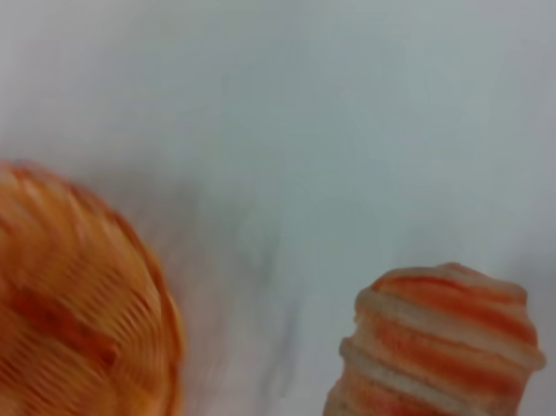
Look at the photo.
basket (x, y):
(65, 306)
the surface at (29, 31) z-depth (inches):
14.8
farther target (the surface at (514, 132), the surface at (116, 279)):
surface at (116, 279)
